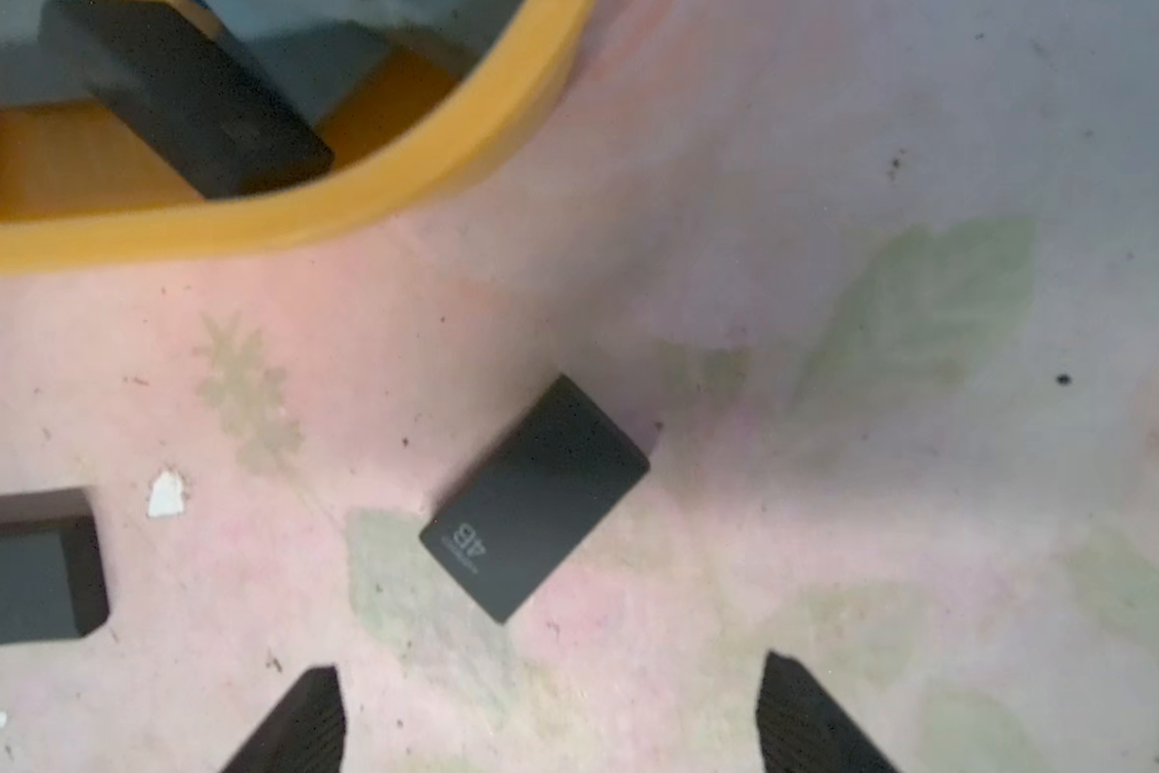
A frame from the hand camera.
Prompt: If you sort the dark grey eraser at pixel [561, 470] and the black eraser at pixel [209, 118] by x ascending, which is at index 0, the dark grey eraser at pixel [561, 470] or the black eraser at pixel [209, 118]?
Response: the black eraser

Prompt: Is pulling the dark grey eraser at pixel [561, 470] to the left in the photo a way to move it away from the black eraser at pixel [209, 118]?
Response: no

